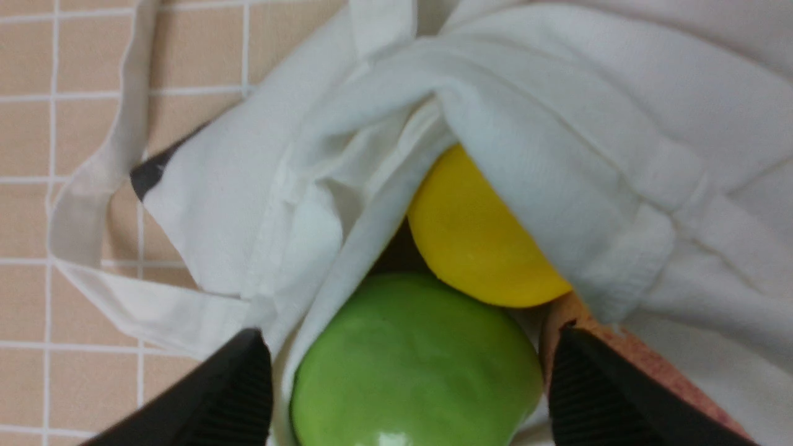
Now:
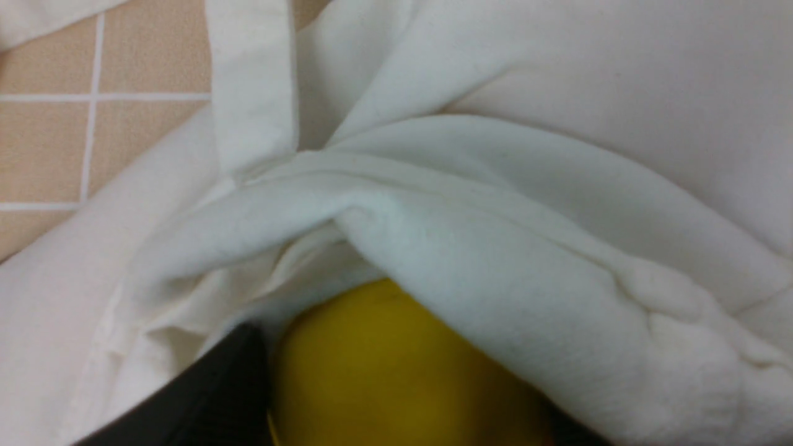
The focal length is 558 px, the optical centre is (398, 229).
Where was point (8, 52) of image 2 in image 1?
out of view
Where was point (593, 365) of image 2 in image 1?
moved
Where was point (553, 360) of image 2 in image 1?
moved
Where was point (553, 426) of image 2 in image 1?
on the gripper
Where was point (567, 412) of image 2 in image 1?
on the gripper
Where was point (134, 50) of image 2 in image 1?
out of view
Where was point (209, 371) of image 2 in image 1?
on the gripper
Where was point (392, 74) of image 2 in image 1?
out of view
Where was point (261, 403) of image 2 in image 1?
on the gripper
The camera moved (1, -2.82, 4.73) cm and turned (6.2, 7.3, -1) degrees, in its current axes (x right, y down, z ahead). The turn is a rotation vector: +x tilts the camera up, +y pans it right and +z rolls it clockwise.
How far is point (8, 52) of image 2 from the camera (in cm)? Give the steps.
Match in image 1: out of view, so can't triangulate
Depth ≈ 19.3 cm
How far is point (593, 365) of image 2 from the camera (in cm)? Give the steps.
Match in image 1: it moved, so can't triangulate
Depth ≈ 8.9 cm
